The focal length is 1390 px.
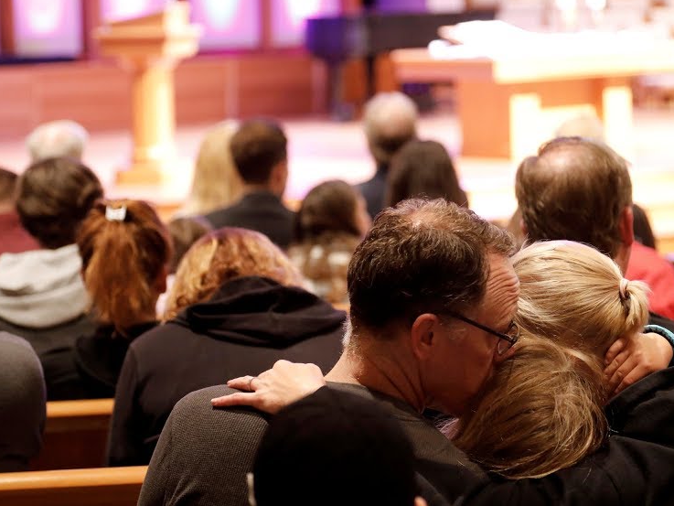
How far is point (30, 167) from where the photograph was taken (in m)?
3.96

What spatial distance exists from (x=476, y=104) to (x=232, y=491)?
280 inches

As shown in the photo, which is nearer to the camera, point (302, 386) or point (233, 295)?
point (302, 386)

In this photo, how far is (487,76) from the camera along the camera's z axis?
26.5 ft

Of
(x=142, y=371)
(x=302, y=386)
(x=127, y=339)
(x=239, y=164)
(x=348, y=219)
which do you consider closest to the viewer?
(x=302, y=386)

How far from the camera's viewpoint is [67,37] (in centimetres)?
1356

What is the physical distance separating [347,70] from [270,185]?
9.56 metres

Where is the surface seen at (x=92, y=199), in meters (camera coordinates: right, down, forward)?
(-0.68, -0.15, 3.86)

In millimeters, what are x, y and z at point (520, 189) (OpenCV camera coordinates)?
(385, -132, 2900)

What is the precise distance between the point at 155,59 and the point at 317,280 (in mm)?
4620

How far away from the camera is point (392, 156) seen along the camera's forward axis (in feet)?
20.1

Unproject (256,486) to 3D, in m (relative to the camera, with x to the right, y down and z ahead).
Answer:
(-0.08, 0.23, 1.35)

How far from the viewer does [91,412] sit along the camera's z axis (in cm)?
296

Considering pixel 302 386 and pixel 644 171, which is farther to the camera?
pixel 644 171

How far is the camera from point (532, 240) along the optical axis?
2.92 meters

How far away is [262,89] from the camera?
14.5 meters

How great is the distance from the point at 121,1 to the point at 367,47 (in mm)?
2617

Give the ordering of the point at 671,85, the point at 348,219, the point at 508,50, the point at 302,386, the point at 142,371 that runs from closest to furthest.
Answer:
the point at 302,386, the point at 142,371, the point at 348,219, the point at 508,50, the point at 671,85

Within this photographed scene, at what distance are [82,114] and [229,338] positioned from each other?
10924 millimetres

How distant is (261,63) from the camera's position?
1446 cm

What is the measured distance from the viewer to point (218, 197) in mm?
5421

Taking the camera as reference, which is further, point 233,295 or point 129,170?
point 129,170

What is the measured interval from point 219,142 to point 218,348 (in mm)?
2721
